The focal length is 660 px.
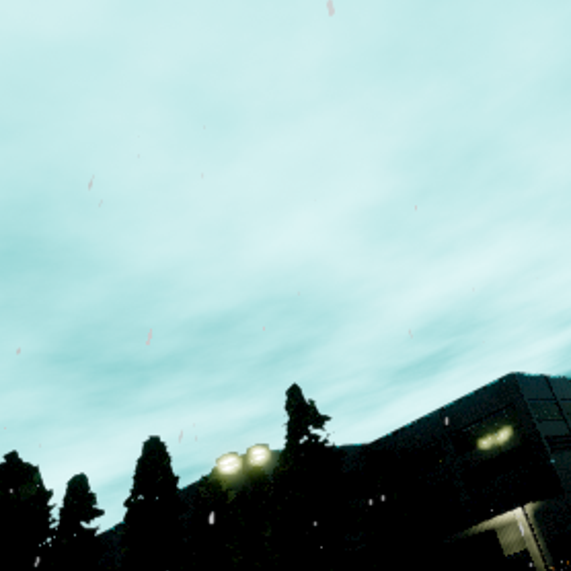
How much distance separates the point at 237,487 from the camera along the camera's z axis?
54455mm

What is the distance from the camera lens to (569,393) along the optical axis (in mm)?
65224

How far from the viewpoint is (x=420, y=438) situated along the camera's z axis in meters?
62.0

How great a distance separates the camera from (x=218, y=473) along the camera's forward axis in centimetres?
5180
